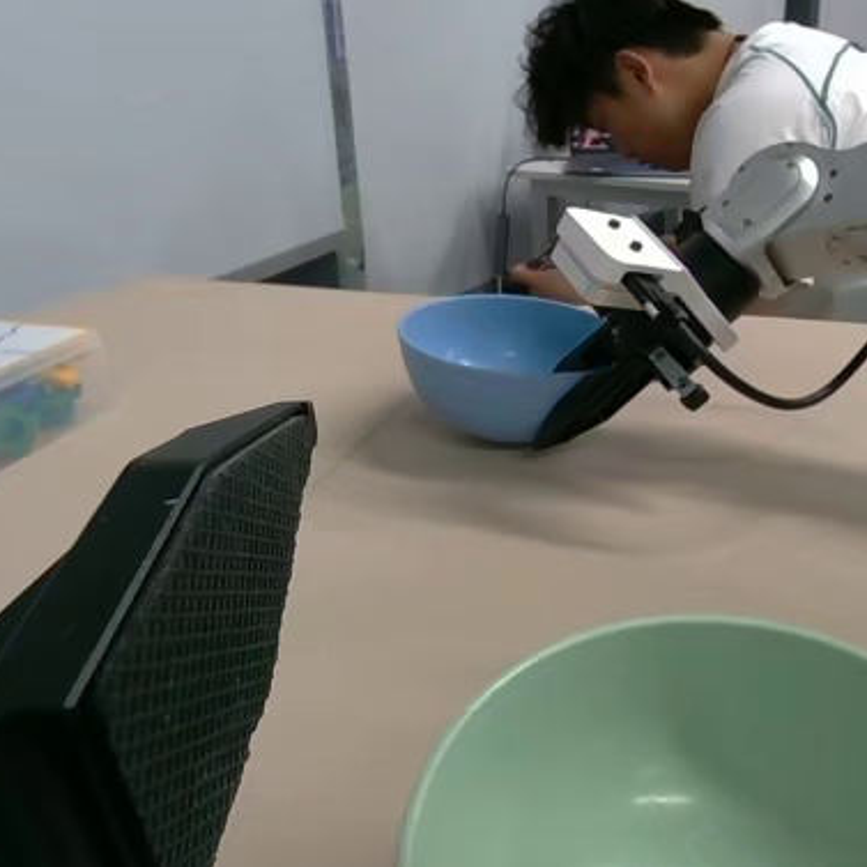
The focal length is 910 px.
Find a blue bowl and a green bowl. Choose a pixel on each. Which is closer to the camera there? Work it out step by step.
Blue bowl: pixel (504, 330), depth ≈ 60.0 cm
Green bowl: pixel (663, 760), depth ≈ 26.8 cm
Depths: 26.8 < 60.0
Answer: green bowl
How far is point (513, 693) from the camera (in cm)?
24.7
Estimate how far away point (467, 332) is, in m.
0.599
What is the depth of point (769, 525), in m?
0.424
